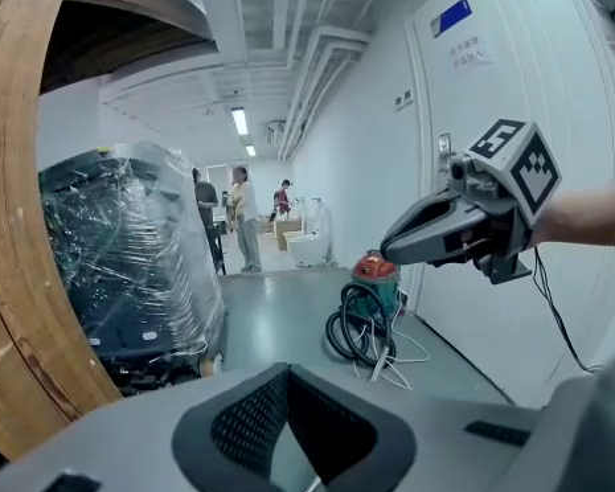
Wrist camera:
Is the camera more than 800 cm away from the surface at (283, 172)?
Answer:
No.
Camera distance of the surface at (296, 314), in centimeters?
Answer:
141.8 cm.
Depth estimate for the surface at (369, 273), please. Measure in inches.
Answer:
46.3 in.
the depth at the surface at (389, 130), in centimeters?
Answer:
145.5 cm.
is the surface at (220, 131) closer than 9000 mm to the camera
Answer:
Yes.
